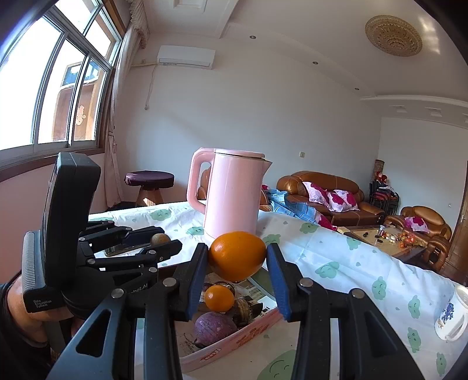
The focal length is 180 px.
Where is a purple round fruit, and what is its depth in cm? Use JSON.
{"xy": [215, 327], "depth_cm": 15.8}
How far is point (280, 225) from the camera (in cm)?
49.3
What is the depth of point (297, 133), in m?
2.695
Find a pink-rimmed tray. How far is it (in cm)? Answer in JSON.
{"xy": [234, 345], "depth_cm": 16.3}
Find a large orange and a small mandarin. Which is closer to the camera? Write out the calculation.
Large orange: at (237, 256), depth ≈ 10.9 cm
Small mandarin: at (219, 298), depth ≈ 19.1 cm
Compare the depths: 10.9 < 19.1
Closer to the camera: large orange
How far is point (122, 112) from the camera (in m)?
1.901
